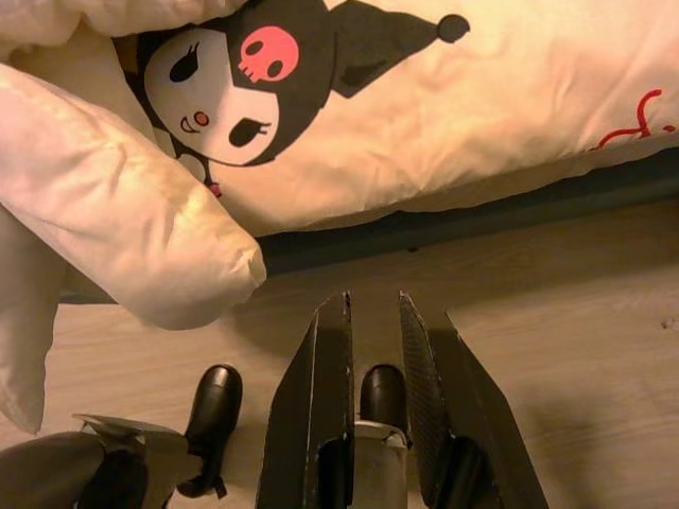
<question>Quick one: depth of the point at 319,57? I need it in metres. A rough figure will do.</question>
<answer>approx. 0.29 metres</answer>
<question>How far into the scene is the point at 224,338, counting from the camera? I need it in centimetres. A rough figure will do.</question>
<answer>approx. 72 centimetres</answer>
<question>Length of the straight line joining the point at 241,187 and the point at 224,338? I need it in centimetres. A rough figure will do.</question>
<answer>approx. 48 centimetres</answer>
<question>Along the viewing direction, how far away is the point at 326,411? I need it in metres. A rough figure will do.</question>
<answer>approx. 0.07 metres</answer>
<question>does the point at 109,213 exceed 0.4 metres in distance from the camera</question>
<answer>no</answer>
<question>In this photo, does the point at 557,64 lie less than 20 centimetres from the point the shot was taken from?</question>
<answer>no</answer>
